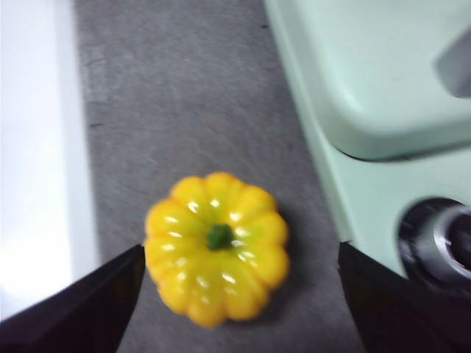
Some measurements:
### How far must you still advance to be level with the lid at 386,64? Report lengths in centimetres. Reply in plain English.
The remaining forward travel before the fingers are even with the lid at 386,64 is 6.4 centimetres.

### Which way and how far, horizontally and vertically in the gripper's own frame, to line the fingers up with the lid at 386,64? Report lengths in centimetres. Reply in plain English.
To center the lid at 386,64 on the tool axis, the gripper moves 6.9 centimetres right and 6.4 centimetres up.

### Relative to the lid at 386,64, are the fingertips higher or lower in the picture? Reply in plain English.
In the picture, the fingertips appear lower than the lid at 386,64.

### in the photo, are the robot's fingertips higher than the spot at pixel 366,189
No.

